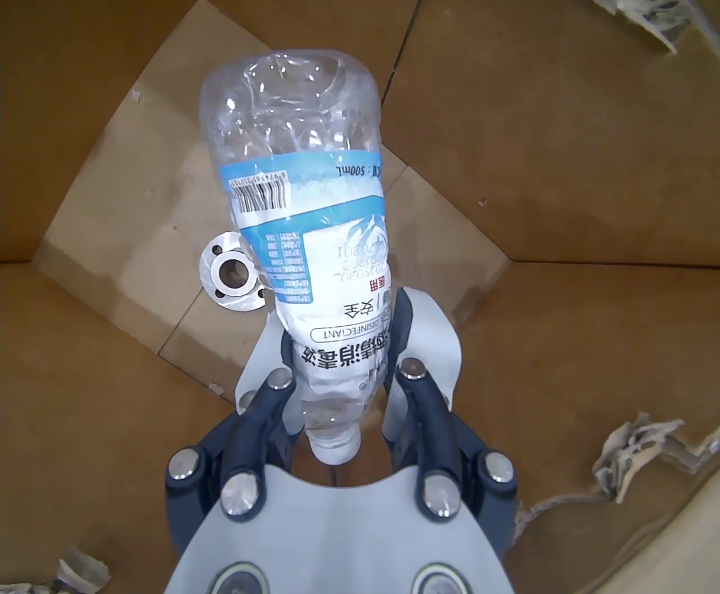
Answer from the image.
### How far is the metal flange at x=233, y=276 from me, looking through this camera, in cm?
roughly 20.1 cm

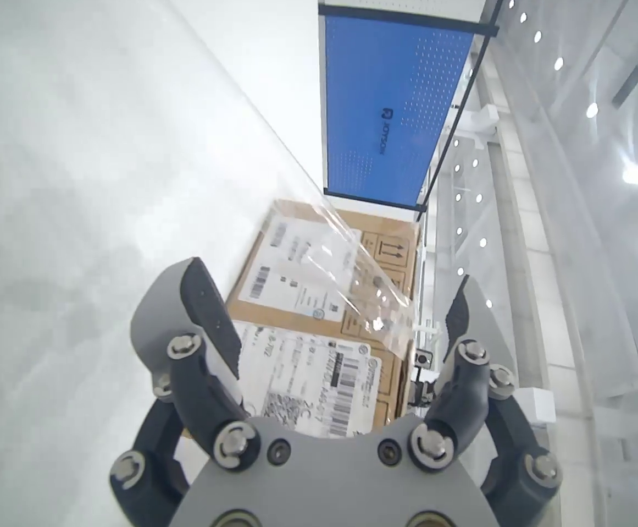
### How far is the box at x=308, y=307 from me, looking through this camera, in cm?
roughly 23.2 cm

